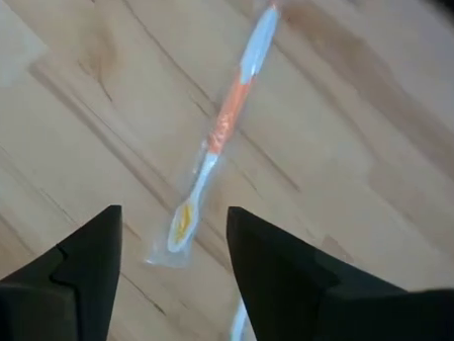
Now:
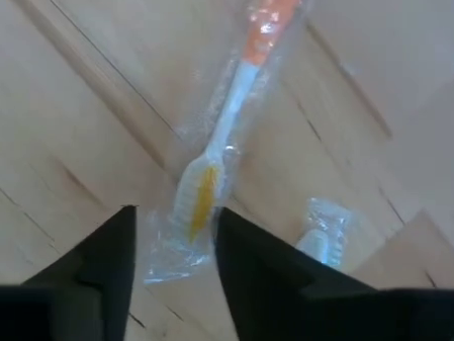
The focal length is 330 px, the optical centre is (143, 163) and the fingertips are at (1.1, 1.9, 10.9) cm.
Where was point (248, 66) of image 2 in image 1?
[211, 153]
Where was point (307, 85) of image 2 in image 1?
[246, 162]
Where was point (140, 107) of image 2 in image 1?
[150, 174]
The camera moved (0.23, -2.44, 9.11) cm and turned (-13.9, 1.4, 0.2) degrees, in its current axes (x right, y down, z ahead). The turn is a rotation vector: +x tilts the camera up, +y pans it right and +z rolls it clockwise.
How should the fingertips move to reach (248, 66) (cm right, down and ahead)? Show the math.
Same point in image 1: (211, 153)
Lens distortion: small
Corrected for the turn = (211, 153) rotated by (13.9, -1.4, -0.2) degrees = (205, 71)
Disparity in x = 205 - 248 = -43 px
Pixels from centre = 205 - 143 = 62 px
Depth = (focal length * move right - pixels from centre * move ahead) / disparity = (330 * 0.23 - 62 * 9.11) / (-43) = (75.9 - 564.82) / (-43) = -488.92 / (-43) = 11.4 cm
Right of the camera = (x - centre x) * depth / focal length = (248 - 143) * 11.4 / 330 = 3.6 cm
Down from the camera = (y - centre y) * depth / focal length = (66 - 163) * 11.4 / 330 = -3.4 cm
Offset = (right, down, depth) - fingertips = (3.6, -3.4, 11.4) - (1.1, 1.9, 10.9) = (2.5, -5.3, 0.5) cm
Between the fingers? no
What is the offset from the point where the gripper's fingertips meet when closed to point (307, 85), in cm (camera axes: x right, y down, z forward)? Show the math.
Same point in image 1: (246, 162)
Lens distortion: small
Corrected for the turn = (246, 162) rotated by (13.9, -1.4, -0.2) degrees = (240, 80)
Disparity in x = 240 - 307 = -67 px
Pixels from centre = 240 - 143 = 97 px
Depth = (focal length * move right - pixels from centre * move ahead) / disparity = (330 * 0.23 - 97 * 9.11) / (-67) = (75.9 - 883.67) / (-67) = -807.77 / (-67) = 12.1 cm
Right of the camera = (x - centre x) * depth / focal length = (307 - 143) * 12.1 / 330 = 6.0 cm
Down from the camera = (y - centre y) * depth / focal length = (85 - 163) * 12.1 / 330 = -2.9 cm
Offset = (right, down, depth) - fingertips = (6.0, -2.9, 12.1) - (1.1, 1.9, 10.9) = (4.9, -4.8, 1.2) cm
Between the fingers? no
